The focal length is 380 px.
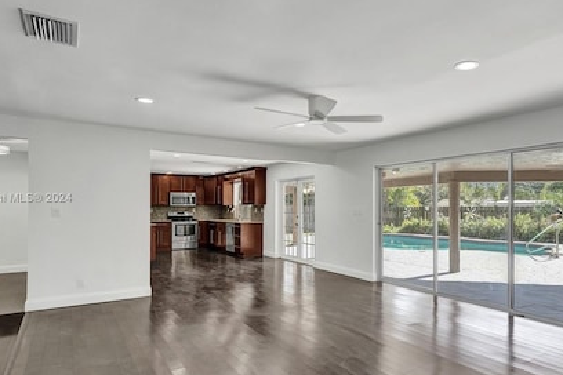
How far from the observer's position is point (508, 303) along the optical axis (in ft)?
14.4

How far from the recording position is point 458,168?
524 cm

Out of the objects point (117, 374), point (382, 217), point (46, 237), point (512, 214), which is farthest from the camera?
point (382, 217)

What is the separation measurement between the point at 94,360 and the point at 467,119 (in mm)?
4728

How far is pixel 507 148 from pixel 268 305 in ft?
12.2

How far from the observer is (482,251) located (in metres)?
4.91

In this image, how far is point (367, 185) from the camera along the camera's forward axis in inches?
267

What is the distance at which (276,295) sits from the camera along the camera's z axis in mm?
5731

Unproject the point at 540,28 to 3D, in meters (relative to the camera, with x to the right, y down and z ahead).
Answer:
(1.61, -0.99, 2.19)

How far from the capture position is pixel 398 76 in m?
3.19

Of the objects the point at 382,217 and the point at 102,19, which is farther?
the point at 382,217

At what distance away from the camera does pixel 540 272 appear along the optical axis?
4232 millimetres

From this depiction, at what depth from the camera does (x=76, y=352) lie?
3.80 m

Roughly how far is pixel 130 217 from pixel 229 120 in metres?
2.15

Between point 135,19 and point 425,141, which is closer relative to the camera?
point 135,19

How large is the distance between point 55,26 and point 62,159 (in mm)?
3346

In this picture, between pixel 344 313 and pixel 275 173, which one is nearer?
pixel 344 313

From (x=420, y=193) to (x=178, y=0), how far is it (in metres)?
4.75

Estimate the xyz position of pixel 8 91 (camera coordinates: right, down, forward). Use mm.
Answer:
(-2605, -926, 4193)

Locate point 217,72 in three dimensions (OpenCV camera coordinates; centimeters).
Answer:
(-51, -96, 333)

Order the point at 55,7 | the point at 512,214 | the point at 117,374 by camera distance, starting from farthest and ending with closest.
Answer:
the point at 512,214, the point at 117,374, the point at 55,7

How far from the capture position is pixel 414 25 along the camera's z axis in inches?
90.4

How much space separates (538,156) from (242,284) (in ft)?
16.0
